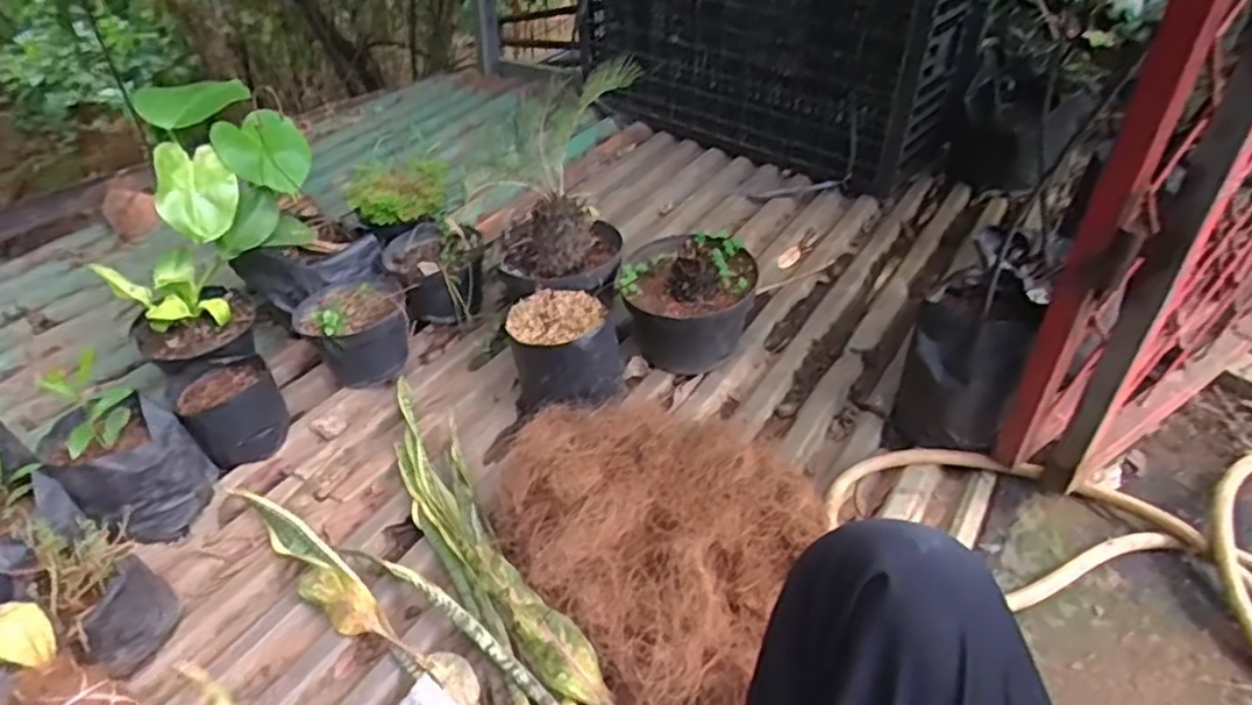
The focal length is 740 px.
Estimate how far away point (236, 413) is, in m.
1.05
